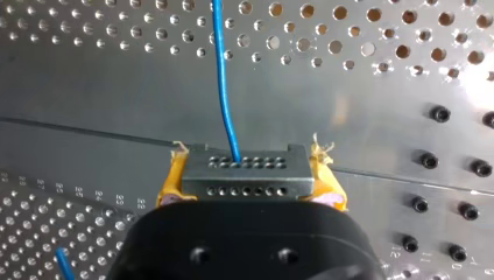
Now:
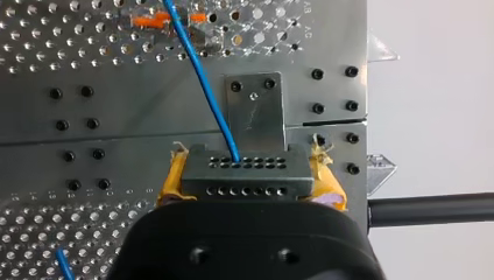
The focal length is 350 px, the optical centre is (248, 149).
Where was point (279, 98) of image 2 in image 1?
out of view
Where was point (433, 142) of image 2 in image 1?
out of view
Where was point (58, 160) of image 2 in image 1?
[397, 205]
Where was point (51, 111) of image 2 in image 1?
[416, 136]
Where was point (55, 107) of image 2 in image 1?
[424, 132]
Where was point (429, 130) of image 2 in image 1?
out of view
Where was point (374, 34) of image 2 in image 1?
out of view
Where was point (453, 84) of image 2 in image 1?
out of view
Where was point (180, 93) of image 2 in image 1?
out of view
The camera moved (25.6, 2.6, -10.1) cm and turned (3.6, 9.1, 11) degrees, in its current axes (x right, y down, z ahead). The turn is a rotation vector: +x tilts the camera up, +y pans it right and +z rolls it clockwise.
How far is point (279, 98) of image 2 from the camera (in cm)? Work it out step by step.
Same point in image 1: out of view, so can't triangulate
Depth by eye ≈ 33.6 cm
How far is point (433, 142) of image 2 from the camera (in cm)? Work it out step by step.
Same point in image 1: out of view, so can't triangulate
Depth by eye ≈ 36.8 cm
